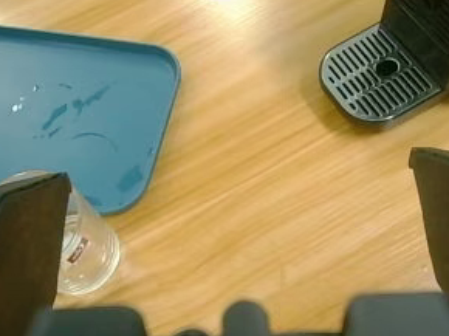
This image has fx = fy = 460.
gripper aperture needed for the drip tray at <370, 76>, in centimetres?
8.6
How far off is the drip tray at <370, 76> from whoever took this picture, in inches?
14.9
